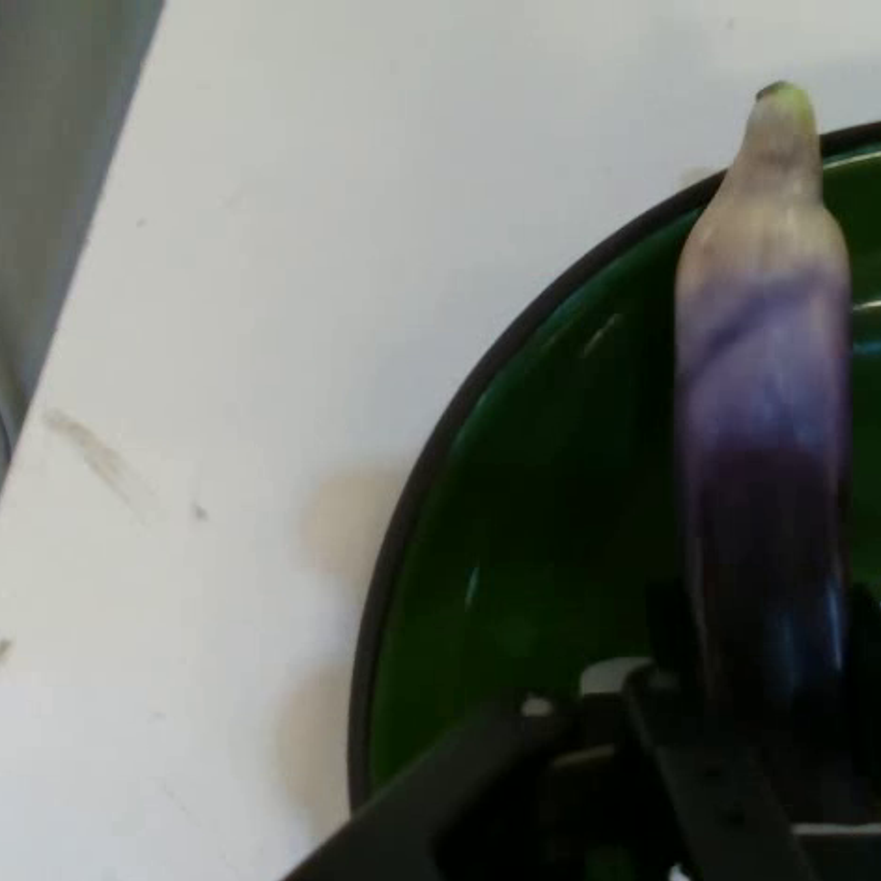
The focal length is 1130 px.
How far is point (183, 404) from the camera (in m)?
0.254
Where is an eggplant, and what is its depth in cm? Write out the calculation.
Position in the image: (764, 428)
Edges: (675, 396), (848, 398)
Apparent span = √((848 − 675)² + (398 − 396)²) = 173 px
Actual span ≈ 2.4 cm
Depth = focal length × actual span / apparent span = 1130 × 2.4 / 173 = 15.7 cm
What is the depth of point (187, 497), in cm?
25.1
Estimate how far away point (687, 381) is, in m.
0.164
